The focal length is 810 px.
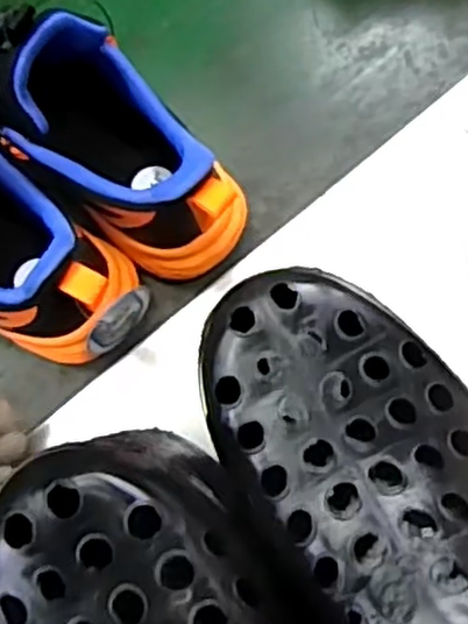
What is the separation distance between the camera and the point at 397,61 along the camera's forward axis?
0.543m

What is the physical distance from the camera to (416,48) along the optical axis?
21.42 inches

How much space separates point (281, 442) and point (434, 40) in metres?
0.391

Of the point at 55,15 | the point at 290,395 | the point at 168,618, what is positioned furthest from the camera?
the point at 55,15

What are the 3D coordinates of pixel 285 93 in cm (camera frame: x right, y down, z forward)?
(3.5, -14.5, 53.8)

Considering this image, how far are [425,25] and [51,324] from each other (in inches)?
12.62

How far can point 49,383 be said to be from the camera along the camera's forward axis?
51.2 centimetres

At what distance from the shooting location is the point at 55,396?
50.8 centimetres

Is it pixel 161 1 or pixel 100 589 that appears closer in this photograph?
pixel 100 589

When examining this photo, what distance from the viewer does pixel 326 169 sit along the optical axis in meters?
0.526

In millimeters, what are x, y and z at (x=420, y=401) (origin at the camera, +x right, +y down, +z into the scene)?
(60, 28, 258)

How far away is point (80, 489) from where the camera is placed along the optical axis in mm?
226

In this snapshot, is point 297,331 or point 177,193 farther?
point 177,193

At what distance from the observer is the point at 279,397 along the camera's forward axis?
25.3 centimetres

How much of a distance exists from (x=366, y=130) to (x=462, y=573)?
366 mm

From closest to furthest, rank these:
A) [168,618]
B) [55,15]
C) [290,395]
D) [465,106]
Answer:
[168,618]
[290,395]
[55,15]
[465,106]

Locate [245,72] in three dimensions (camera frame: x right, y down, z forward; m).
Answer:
(0.008, -0.161, 0.546)

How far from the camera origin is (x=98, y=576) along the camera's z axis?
0.221 metres

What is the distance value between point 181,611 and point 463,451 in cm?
10.1

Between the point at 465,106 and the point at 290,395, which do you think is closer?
the point at 290,395

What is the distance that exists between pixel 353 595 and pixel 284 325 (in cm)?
8.4

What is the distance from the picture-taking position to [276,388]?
0.254m
